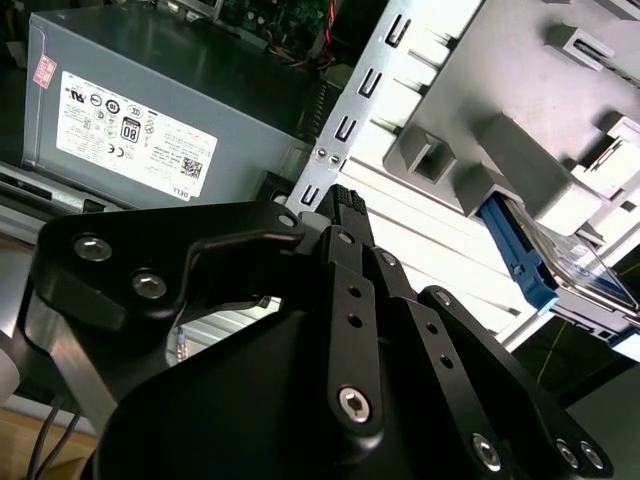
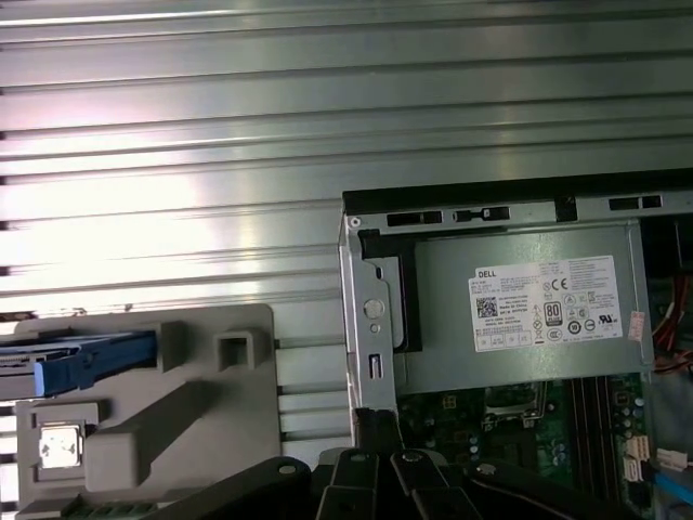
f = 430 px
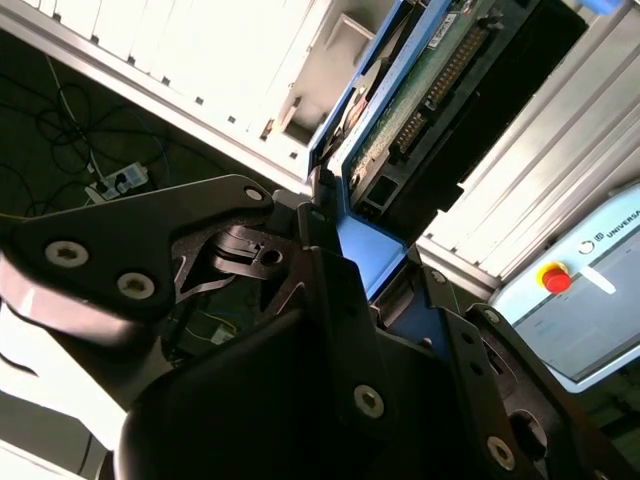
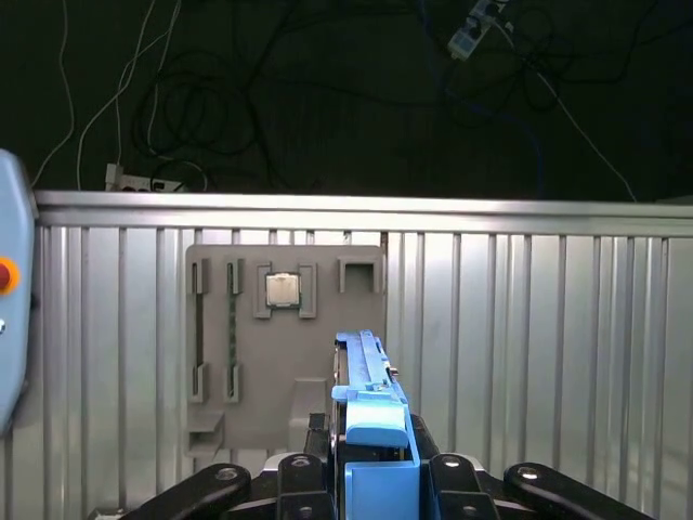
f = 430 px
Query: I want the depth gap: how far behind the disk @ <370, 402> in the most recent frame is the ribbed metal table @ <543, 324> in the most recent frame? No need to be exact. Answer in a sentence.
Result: It's 34 cm deeper.
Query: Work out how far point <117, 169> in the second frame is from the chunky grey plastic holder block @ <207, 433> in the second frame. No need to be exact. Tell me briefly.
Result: Somewhere around 24 cm.
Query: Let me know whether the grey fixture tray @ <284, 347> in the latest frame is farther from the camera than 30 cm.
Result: yes
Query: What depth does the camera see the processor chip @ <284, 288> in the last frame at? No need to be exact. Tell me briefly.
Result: Depth: 44 cm.
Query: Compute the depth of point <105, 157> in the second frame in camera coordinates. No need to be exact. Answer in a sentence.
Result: The camera is 37 cm from point <105, 157> in the second frame.
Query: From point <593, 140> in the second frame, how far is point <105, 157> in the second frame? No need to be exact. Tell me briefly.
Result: Best guess: 44 cm.
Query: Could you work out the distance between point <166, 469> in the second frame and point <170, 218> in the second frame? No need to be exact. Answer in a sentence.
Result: It's about 21 cm.
